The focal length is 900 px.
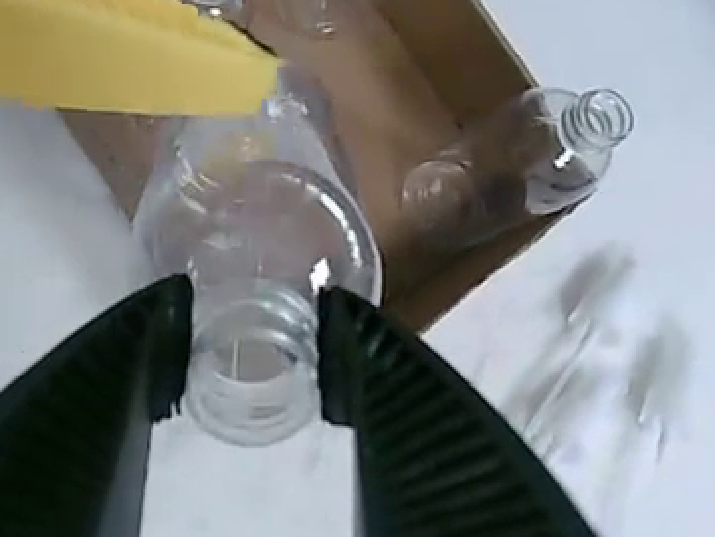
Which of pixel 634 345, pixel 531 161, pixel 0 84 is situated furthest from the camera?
pixel 634 345

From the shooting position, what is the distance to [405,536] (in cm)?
8.9

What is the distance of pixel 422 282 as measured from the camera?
0.377m

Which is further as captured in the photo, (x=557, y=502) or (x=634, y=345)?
(x=634, y=345)

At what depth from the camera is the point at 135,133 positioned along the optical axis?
305 millimetres

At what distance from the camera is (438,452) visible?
0.334 ft

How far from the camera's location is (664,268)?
443 mm

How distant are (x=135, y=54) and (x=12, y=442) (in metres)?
0.076

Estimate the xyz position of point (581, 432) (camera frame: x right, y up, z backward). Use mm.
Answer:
(92, -68, -396)

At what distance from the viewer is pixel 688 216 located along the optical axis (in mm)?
459

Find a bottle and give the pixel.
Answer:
(250, 240)

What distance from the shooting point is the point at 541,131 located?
0.301 m

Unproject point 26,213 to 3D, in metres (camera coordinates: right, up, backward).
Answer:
(-0.122, 0.020, -0.321)

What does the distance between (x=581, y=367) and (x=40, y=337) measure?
8.91 inches

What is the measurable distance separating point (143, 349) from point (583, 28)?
399mm

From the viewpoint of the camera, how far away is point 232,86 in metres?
0.168

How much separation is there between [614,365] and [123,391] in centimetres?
33.7

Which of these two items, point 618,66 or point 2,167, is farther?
point 618,66
